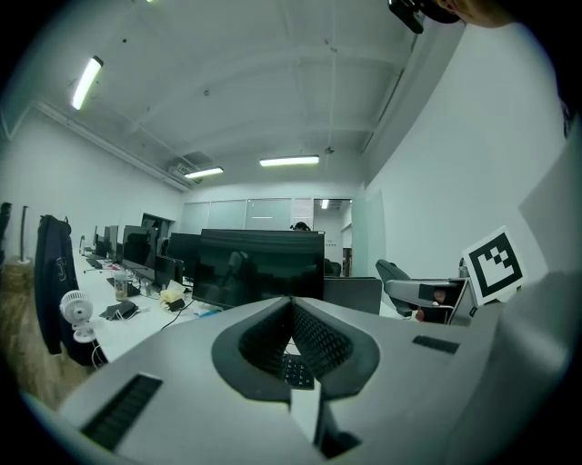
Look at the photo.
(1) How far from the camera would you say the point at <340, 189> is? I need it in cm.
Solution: Around 358.0 cm.
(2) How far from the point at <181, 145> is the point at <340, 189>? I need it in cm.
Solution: Around 498.2 cm.
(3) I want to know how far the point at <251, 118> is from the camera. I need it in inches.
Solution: Around 102.2 in.
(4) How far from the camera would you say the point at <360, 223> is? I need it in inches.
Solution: Around 117.7 in.
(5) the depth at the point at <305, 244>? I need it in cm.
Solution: Around 63.0 cm.
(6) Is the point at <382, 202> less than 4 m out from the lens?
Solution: Yes.
